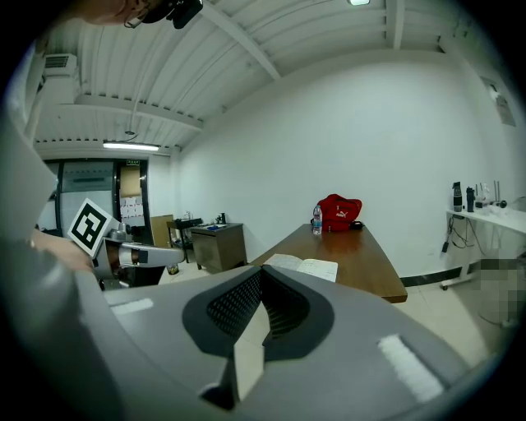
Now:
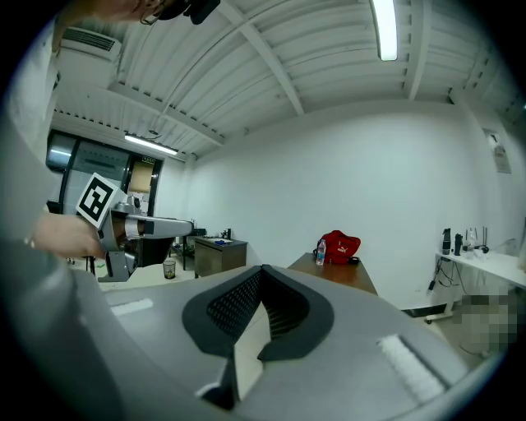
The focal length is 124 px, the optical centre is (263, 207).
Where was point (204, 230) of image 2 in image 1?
[200, 220]
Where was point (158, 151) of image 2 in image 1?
[140, 151]
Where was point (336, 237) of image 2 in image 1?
[333, 201]
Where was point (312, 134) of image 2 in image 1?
[292, 96]
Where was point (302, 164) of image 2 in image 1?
[286, 129]
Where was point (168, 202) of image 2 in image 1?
[161, 200]
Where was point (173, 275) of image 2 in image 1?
[177, 270]
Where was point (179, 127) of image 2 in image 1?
[155, 121]
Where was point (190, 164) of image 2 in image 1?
[175, 156]
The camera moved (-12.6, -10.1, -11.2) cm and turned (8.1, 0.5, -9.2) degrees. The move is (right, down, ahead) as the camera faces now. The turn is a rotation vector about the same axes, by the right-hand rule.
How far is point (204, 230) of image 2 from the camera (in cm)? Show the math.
Same point in image 1: (200, 220)
Lens distortion: small
Without the rotation = (200, 220) rotated by (-8.1, -0.5, 9.2) degrees = (195, 227)
Parallax in x = 195 - 204 = -9 px, too small to triangulate
Depth by eye ≈ 246.8 cm
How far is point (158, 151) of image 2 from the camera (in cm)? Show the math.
Same point in image 1: (140, 151)
Lens distortion: too large to triangulate
Depth by eye ≈ 268.3 cm
